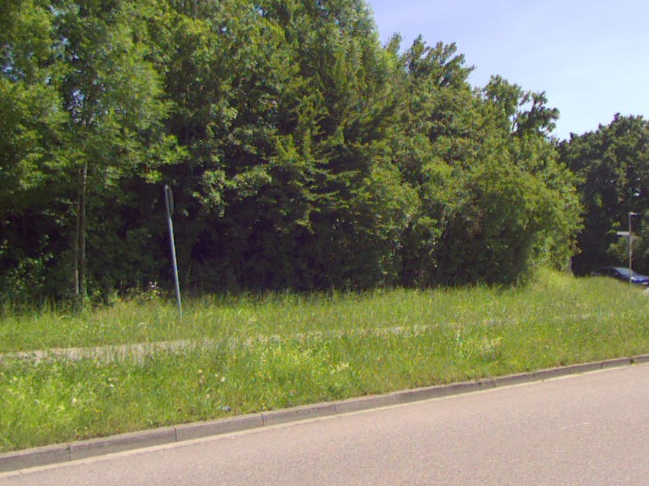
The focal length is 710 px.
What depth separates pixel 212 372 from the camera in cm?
794

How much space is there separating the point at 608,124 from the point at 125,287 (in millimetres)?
72937

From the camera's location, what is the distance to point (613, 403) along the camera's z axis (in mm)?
8093

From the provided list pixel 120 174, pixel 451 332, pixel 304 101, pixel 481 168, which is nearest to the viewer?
pixel 451 332

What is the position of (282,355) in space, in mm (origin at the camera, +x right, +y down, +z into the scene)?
(-523, 1320, 8689)

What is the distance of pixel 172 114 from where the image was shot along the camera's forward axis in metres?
18.4

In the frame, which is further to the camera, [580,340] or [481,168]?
[481,168]

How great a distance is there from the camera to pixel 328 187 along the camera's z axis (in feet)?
63.3

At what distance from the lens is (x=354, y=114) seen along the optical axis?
2111 centimetres

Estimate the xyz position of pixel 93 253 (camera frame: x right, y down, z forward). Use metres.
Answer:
(-6.03, 0.26, 18.38)

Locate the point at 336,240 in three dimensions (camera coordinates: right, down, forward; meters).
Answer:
(0.35, -0.07, 22.43)

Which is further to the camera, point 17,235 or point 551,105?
point 551,105

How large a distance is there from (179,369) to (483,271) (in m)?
21.0

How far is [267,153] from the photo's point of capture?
19.1 m

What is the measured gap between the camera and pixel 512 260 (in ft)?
94.7

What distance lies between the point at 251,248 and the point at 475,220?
27.0 feet

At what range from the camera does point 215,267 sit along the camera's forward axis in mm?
20605

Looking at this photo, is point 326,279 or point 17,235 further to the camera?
point 326,279

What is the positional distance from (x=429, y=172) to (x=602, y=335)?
1335 centimetres

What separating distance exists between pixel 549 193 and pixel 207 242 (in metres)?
12.7

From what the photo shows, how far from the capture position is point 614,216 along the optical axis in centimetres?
8114

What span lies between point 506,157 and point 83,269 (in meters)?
17.7

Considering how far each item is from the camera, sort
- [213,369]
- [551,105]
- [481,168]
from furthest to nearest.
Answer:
1. [551,105]
2. [481,168]
3. [213,369]
